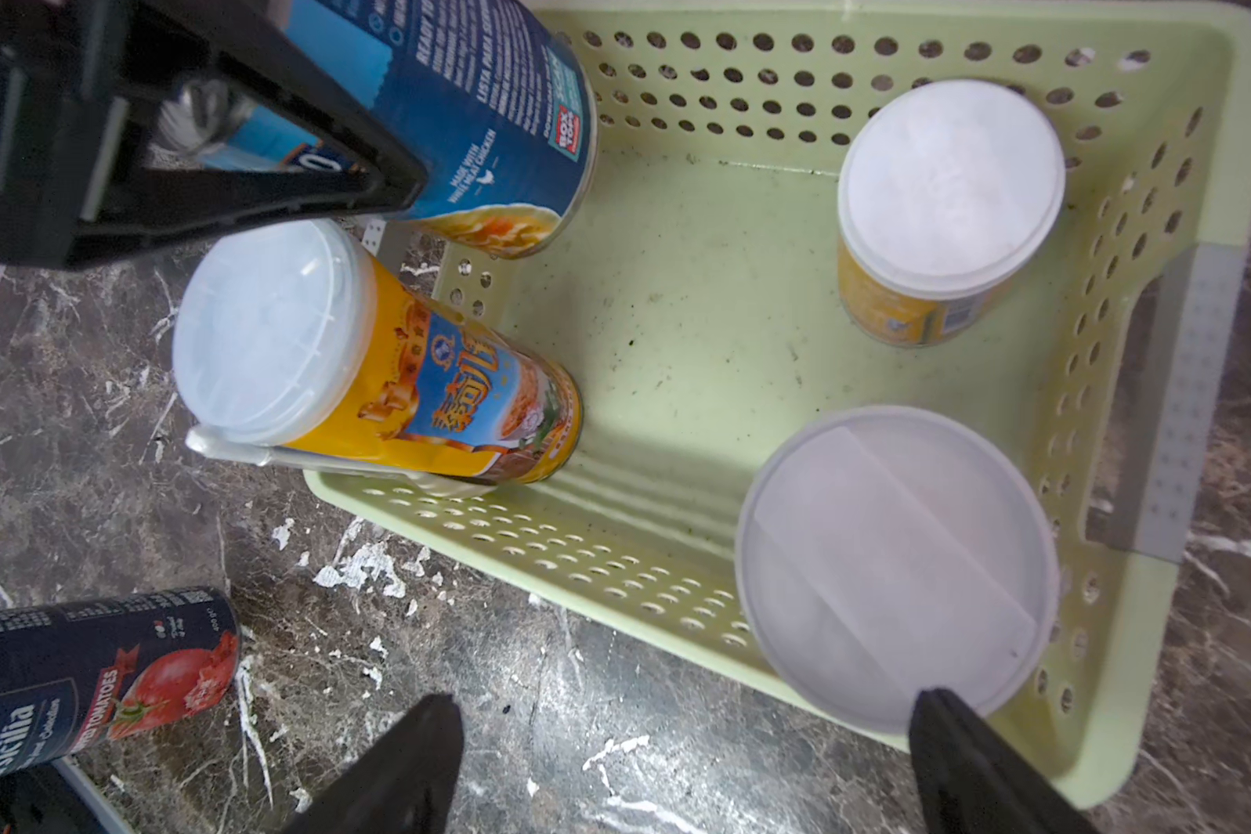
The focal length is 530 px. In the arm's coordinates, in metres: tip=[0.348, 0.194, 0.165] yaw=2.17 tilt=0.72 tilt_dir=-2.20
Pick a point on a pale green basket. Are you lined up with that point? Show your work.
Pale green basket: pixel (677, 297)
Where the gripper would land if lowered vertically: (744, 651)
Offset right in the image ≈ -0.044 m
Offset up in the image ≈ 0.144 m
Image right, in the arm's axes = (cos(yaw), sin(yaw)) = (cos(2.17), sin(2.17)) = (-0.564, 0.826)
Image up, in the arm's axes = (-sin(yaw), cos(yaw)) = (-0.826, -0.564)
Move = offset right * image right + offset up * image up = -0.044 * (-0.564, 0.826) + 0.144 * (-0.826, -0.564) = (-0.094, -0.118) m
Goal = tip + move = (0.348, 0.194) + (-0.094, -0.118) = (0.254, 0.076) m
Distance to move = sqrt((-0.094)^2 + (-0.118)^2) = 0.151 m
Lined up (within 0.02 m)? 0.151 >= 0.02, so no
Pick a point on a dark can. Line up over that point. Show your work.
Dark can: pixel (160, 660)
Where the gripper would land if lowered vertically: (744, 651)
Offset right in the image ≈ -0.332 m
Offset up in the image ≈ -0.032 m
Image right, in the arm's axes = (cos(yaw), sin(yaw)) = (cos(2.17), sin(2.17)) = (-0.564, 0.826)
Image up, in the arm's axes = (-sin(yaw), cos(yaw)) = (-0.826, -0.564)
Move = offset right * image right + offset up * image up = -0.332 * (-0.564, 0.826) + (-0.032) * (-0.826, -0.564) = (0.214, -0.256) m
Goal = tip + move = (0.348, 0.194) + (0.214, -0.256) = (0.562, -0.062) m
Distance to move = sqrt(0.214^2 + (-0.256)^2) = 0.334 m
Already lined up (within 0.02 m)? 0.334 >= 0.02, so no
